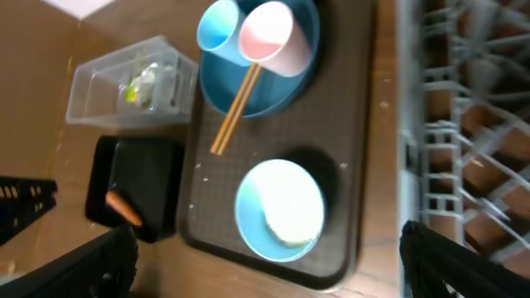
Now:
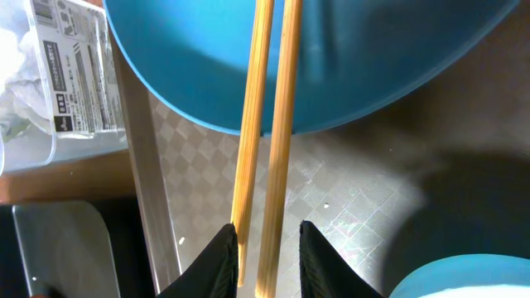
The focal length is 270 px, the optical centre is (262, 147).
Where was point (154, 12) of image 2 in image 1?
[215, 71]
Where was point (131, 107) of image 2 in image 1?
[196, 103]
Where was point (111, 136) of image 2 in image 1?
[185, 113]
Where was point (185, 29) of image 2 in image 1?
[224, 79]
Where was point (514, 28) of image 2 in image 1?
[316, 102]
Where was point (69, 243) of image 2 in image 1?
[142, 165]
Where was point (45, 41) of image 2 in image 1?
[176, 73]
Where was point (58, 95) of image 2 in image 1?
[174, 92]
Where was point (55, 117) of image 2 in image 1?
[171, 99]
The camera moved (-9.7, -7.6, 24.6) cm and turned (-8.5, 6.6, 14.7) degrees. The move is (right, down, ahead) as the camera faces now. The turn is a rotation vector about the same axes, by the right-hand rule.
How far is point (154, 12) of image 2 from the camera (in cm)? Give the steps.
Same point in image 1: (215, 71)
Lens distortion: small
With the camera's turn undone = (215, 71) rotated by (8.5, -6.6, -14.7) degrees = (154, 43)
Disparity in y = 43 - 12 = 31 px
Pixels from centre = 43 - 147 = -104 px
Depth = (focal length · move down - pixels from centre · move ahead) / disparity = (270 · (-7.6) - (-104) · 24.6) / 31 = (-2052 - (-2558.4)) / 31 = 506.4 / 31 = 16.3 cm
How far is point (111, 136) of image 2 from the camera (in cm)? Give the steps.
Same point in image 1: (185, 113)
Lens distortion: small
With the camera's turn undone = (185, 113) rotated by (8.5, -6.6, -14.7) degrees = (136, 96)
Disparity in y = 96 - 136 = -40 px
Pixels from centre = 96 - 147 = -51 px
Depth = (focal length · move down - pixels from centre · move ahead) / disparity = (270 · (-7.6) - (-51) · 24.6) / (-40) = (-2052 - (-1254.6)) / (-40) = -797.4 / (-40) = 19.9 cm
